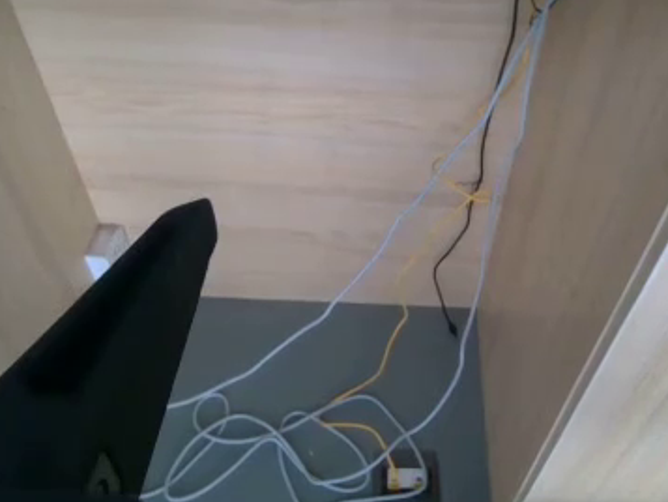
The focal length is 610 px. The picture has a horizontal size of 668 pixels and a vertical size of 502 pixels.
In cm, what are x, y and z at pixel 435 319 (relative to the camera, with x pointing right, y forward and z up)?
(20.8, 127.1, -13.8)

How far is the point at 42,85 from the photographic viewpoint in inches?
39.67

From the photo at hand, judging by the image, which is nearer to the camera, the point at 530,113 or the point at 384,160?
the point at 530,113

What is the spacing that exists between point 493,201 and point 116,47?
627 millimetres

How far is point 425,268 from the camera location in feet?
3.977

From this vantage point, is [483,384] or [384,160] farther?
[483,384]

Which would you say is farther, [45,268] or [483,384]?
[483,384]

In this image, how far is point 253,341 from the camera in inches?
50.22

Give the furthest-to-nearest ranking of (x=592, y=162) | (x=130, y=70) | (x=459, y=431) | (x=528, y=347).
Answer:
(x=459, y=431)
(x=130, y=70)
(x=528, y=347)
(x=592, y=162)

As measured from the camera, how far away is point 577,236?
66.7cm

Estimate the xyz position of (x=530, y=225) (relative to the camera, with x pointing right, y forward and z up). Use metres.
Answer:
(0.278, 0.868, 0.035)

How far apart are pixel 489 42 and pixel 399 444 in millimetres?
693

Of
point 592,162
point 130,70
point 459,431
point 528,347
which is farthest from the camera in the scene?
point 459,431

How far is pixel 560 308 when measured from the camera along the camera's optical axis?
0.718 metres

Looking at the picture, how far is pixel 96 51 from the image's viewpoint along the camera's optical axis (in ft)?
3.157

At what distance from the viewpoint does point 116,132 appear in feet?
3.507

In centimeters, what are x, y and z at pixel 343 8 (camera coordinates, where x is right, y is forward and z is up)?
(1.6, 85.9, 32.6)

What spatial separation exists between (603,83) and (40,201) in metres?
0.825

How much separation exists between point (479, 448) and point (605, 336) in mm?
604

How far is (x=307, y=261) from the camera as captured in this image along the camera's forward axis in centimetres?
124.5

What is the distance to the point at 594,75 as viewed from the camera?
63.6 centimetres

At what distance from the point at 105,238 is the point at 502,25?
77.8 cm

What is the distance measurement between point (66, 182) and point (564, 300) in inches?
31.99
